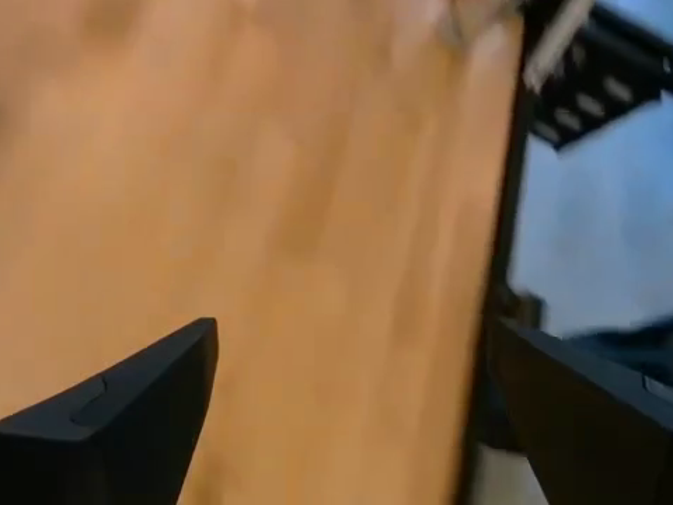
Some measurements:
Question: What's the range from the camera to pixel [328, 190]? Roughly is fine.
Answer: 46 cm

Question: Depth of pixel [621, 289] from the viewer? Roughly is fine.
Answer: 171 cm

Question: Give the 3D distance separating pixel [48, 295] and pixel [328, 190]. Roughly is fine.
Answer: 27 cm

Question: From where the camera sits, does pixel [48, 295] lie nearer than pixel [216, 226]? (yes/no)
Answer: Yes

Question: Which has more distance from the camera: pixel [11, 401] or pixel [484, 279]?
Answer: Pixel [484, 279]

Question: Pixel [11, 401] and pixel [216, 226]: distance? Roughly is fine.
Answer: 21 cm

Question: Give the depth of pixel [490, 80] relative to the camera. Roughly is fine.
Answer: 58 cm

